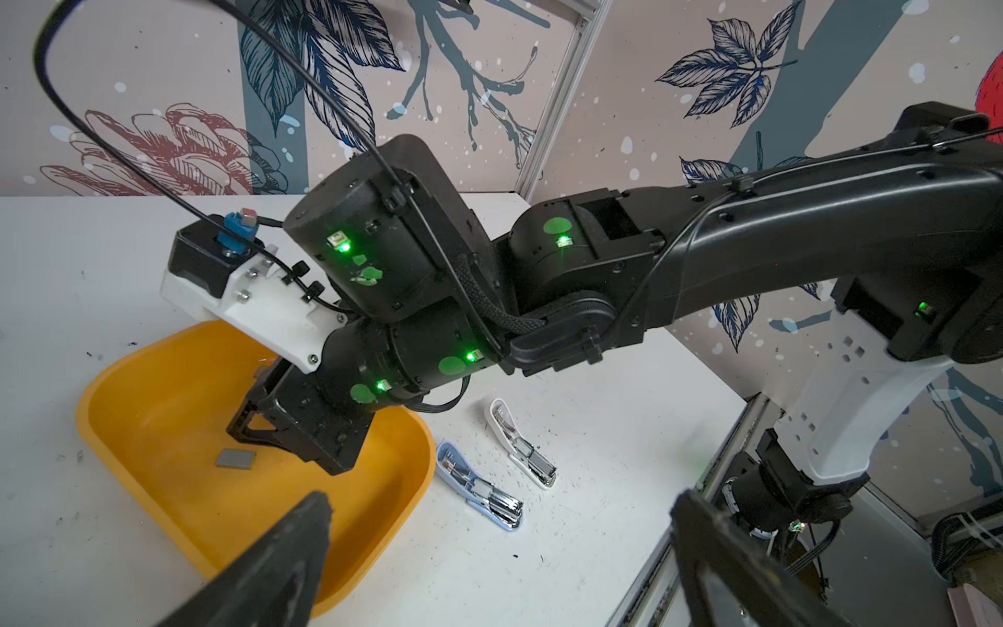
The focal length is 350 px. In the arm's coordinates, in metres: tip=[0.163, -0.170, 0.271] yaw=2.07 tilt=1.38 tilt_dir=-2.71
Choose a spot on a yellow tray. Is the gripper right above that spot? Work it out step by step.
Yellow tray: at (154, 412)
Going straight down, the gripper lands: below the picture
Gap right in the picture ≈ -0.223 m
Gap up in the picture ≈ 0.147 m
Picture right, in the arm's axes = (cos(yaw), sin(yaw)) = (cos(2.07), sin(2.07)) = (-0.479, 0.878)
Picture up, in the arm's axes = (-sin(yaw), cos(yaw)) = (-0.878, -0.479)
Move = gap right × picture right + gap up × picture up = -0.223 × (-0.479, 0.878) + 0.147 × (-0.878, -0.479) = (-0.022, -0.266) m
Target = tip + move = (0.163, -0.170) + (-0.022, -0.266) = (0.141, -0.436) m
Distance to move = √((-0.022)² + (-0.266)²) = 0.267 m
Lined up (within 0.02 m)? 0.267 ≥ 0.02, so no
